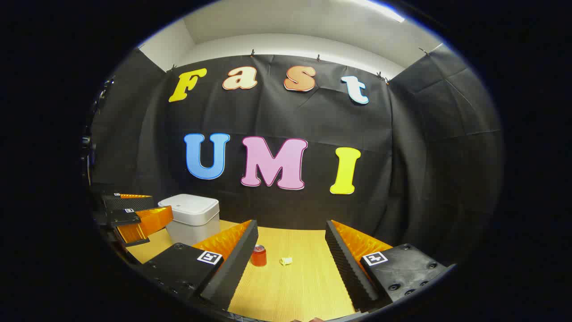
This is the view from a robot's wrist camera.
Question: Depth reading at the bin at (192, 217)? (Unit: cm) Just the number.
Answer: 34.2

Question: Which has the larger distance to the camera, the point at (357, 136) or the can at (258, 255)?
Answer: point at (357, 136)

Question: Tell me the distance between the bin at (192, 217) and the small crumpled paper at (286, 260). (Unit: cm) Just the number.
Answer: 40.6

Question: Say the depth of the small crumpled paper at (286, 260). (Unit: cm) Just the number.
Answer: 45.9

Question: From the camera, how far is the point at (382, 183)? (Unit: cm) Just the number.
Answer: 76.7

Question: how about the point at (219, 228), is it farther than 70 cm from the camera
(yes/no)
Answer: No.

